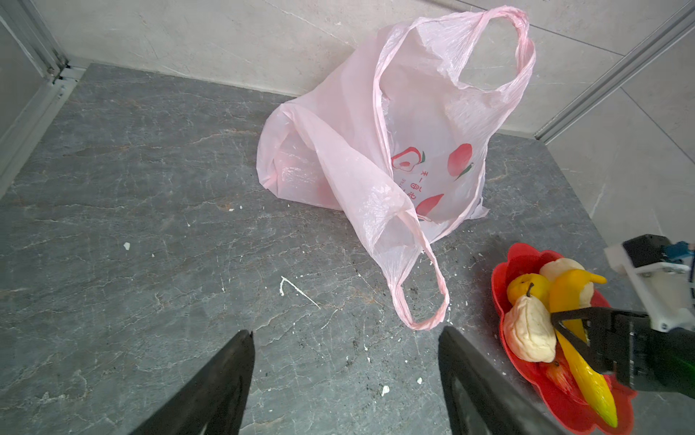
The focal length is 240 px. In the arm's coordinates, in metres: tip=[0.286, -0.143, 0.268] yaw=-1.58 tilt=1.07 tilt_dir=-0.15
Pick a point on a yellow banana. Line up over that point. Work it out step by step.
Yellow banana: pixel (595, 389)
Going straight down, the gripper lands at: (292, 369)
Offset right in the picture: about 0.364 m
Offset up in the picture: about -0.021 m
Picture right, in the arm's axes = (cos(yaw), sin(yaw)) = (cos(-1.58), sin(-1.58)) = (-0.009, -1.000)
Picture up, in the arm's axes = (-sin(yaw), cos(yaw)) = (1.000, -0.009)
Move = offset right * picture right + offset up * picture up = 0.364 * (-0.009, -1.000) + (-0.021) * (1.000, -0.009) = (-0.024, -0.364) m
New position = tip + move = (0.286, -0.143) + (-0.024, -0.364) = (0.262, -0.507) m
Distance to move = sqrt((-0.024)^2 + (-0.364)^2) = 0.365 m
Lined up to begin with (within 0.02 m)? 0.365 >= 0.02, so no
